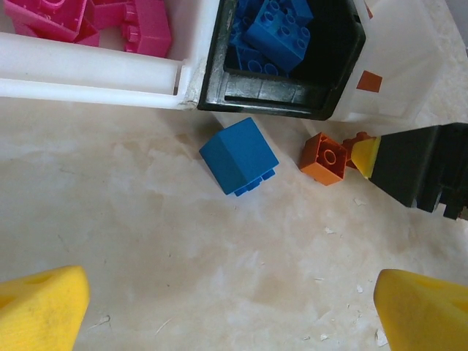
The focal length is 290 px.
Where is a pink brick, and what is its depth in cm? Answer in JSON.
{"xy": [145, 27], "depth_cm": 17.8}
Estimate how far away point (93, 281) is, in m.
0.154
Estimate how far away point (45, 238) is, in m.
0.150
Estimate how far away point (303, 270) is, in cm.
21.9
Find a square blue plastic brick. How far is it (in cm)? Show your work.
Position in the image: (238, 155)
Edge pixels: (222, 130), (256, 185)
Apparent size = √((256 - 222)² + (185 - 130)²) = 65 px
Real size ≈ 4.2 cm
Distance from the camera = focal length × real size / apparent size = 290 × 4.2 / 65 = 18.7 cm
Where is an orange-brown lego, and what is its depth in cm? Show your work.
Position in the image: (324, 156)
Edge pixels: (304, 147), (343, 172)
Apparent size = √((343 - 304)² + (172 - 147)²) = 46 px
Real size ≈ 3.8 cm
Distance from the camera = focal length × real size / apparent size = 290 × 3.8 / 46 = 24.0 cm
